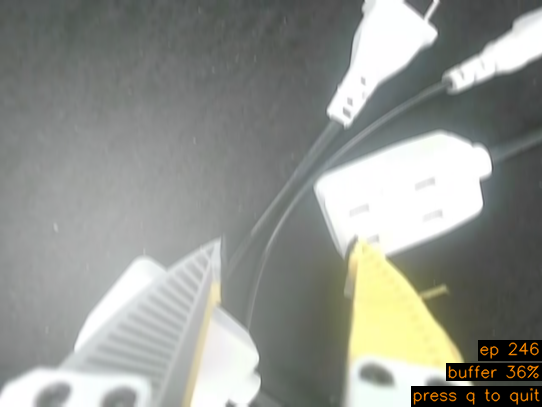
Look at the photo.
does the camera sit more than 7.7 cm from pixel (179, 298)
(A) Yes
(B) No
A
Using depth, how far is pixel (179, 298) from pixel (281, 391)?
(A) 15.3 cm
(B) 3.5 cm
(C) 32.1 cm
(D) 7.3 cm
D
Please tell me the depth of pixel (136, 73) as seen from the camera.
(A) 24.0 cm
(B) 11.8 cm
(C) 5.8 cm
B
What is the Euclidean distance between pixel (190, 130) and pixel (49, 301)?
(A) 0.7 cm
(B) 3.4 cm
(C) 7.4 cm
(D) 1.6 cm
C
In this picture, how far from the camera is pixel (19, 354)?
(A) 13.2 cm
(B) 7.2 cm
A
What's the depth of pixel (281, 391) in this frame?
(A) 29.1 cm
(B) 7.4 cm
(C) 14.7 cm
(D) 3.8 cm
C
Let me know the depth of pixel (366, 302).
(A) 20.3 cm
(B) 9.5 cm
B
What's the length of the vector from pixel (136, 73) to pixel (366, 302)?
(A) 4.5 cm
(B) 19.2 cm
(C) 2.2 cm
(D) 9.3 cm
D
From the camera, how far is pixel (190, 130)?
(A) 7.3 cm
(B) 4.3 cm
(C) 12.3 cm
C
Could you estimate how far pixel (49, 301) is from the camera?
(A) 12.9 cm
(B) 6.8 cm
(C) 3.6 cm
A
